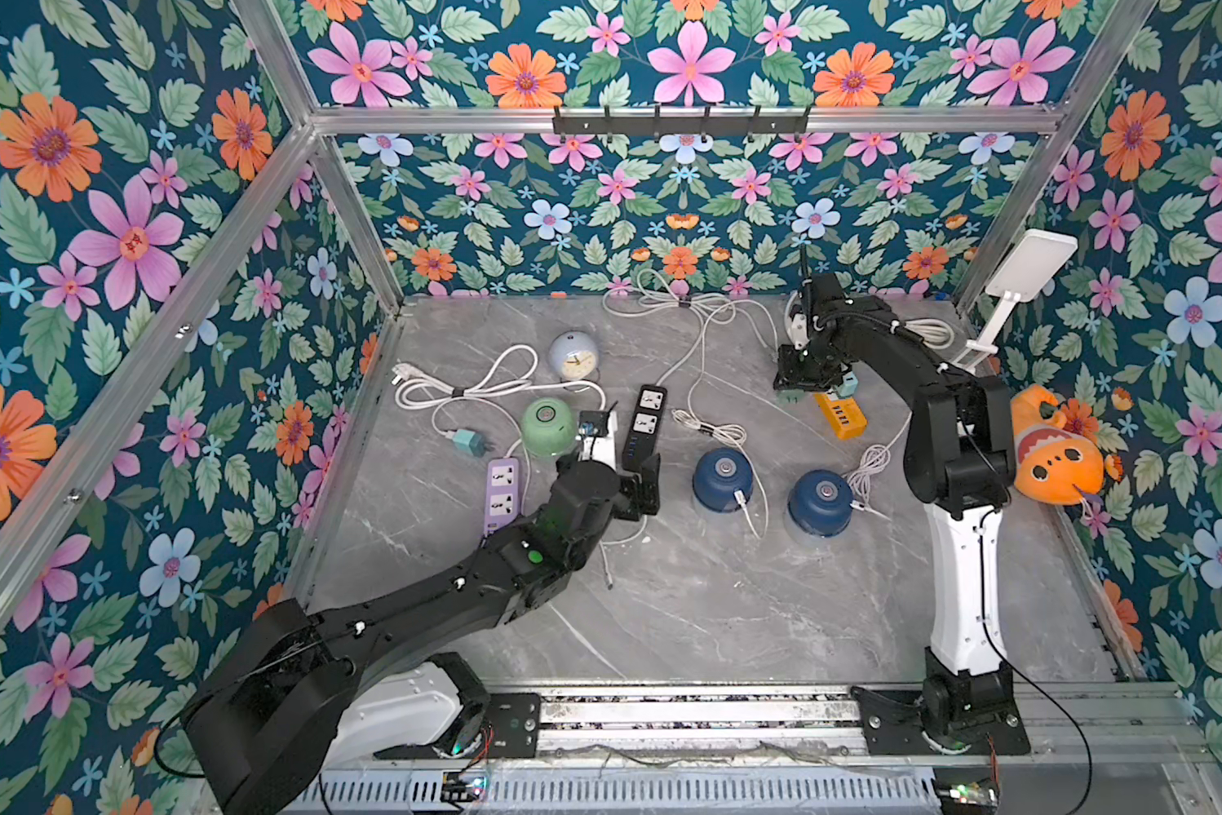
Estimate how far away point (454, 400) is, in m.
1.06
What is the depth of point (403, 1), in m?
0.82
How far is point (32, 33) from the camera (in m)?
0.55
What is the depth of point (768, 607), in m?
0.85
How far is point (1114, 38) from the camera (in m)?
0.84
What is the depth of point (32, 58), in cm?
55.3
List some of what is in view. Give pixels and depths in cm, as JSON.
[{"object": "white usb cable", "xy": [732, 431], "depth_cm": 100.9}, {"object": "blue meat grinder near strip", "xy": [719, 475], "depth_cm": 85.7}, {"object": "blue meat grinder front", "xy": [819, 500], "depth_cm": 83.2}, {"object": "green charger adapter", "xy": [471, 443], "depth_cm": 97.2}, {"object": "white cords at back", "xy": [649, 295], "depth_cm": 122.4}, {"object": "white folding desk lamp", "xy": [1035, 259], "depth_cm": 83.8}]
